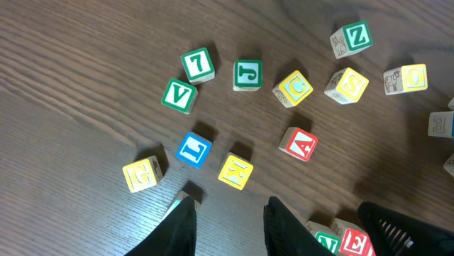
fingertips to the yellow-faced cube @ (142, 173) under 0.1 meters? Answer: Nope
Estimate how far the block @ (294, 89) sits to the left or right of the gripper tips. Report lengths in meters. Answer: 0.073 meters to the right
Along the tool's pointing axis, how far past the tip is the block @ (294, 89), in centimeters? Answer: Approx. 17.9 centimeters
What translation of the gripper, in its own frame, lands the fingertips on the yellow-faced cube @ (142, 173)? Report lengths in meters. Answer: 0.092 meters to the left, then 0.080 meters down, then 0.131 meters forward
